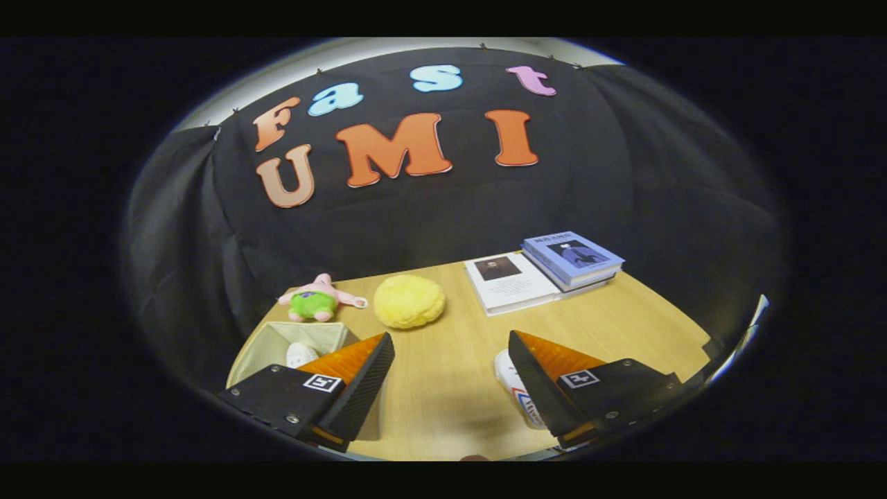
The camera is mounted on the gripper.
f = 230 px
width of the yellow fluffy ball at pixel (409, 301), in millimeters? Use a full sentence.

The physical width of the yellow fluffy ball at pixel (409, 301) comes out to 158 mm.

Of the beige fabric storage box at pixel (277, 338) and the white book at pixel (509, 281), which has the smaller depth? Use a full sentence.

From the camera's viewpoint, the closer of the beige fabric storage box at pixel (277, 338) and the white book at pixel (509, 281) is the beige fabric storage box.

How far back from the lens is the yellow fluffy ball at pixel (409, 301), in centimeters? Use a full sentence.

The camera is separated from the yellow fluffy ball at pixel (409, 301) by 45.1 cm.

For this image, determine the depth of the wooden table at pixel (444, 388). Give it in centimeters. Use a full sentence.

The z-distance from the camera to the wooden table at pixel (444, 388) is 32.3 cm.

